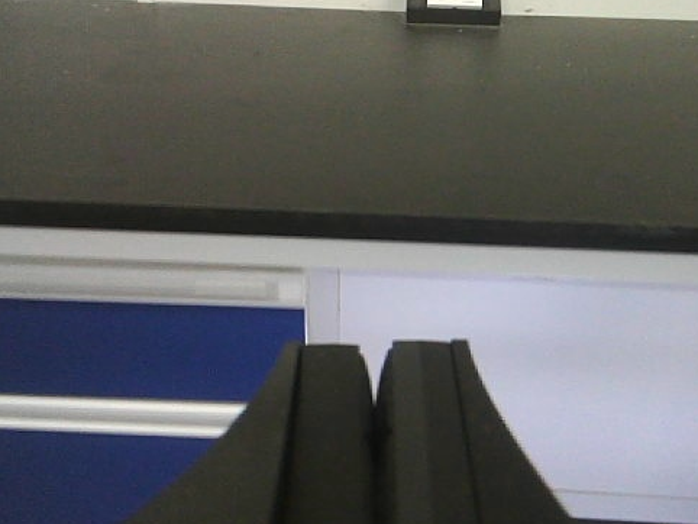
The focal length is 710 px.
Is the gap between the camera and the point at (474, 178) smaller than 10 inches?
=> nope
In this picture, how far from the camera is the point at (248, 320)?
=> 617 millimeters
